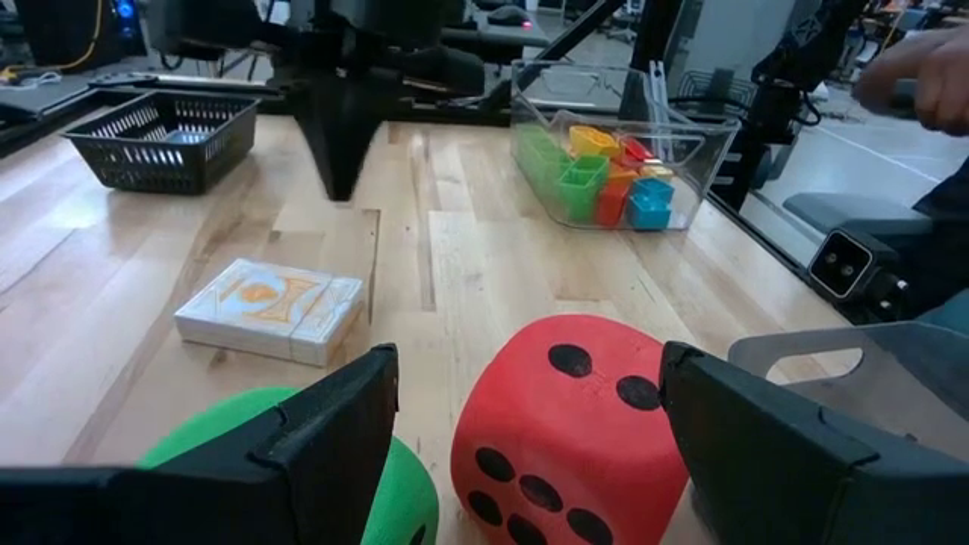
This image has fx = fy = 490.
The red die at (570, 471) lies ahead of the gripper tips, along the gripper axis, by 0.029 meters.
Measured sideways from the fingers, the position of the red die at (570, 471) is 0.016 meters right.
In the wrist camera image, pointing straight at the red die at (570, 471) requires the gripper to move down.
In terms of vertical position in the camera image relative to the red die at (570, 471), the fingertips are further up.
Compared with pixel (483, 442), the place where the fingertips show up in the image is higher.
